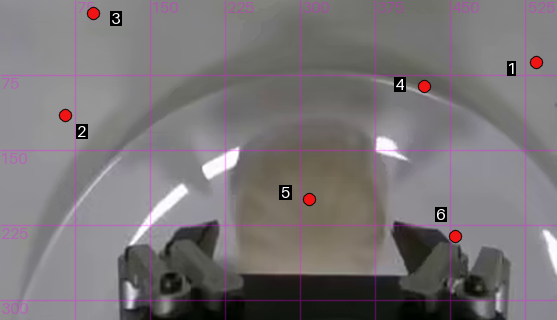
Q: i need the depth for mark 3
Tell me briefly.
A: Roughly 24.1 cm.
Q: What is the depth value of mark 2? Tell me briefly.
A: 24.3 cm from the camera.
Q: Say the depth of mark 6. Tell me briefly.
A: Roughly 25.9 cm.
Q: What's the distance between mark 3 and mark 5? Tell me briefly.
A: approx 15.3 cm
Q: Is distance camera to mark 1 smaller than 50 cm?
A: yes
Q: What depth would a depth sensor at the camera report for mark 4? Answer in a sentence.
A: It's 25.5 cm away.
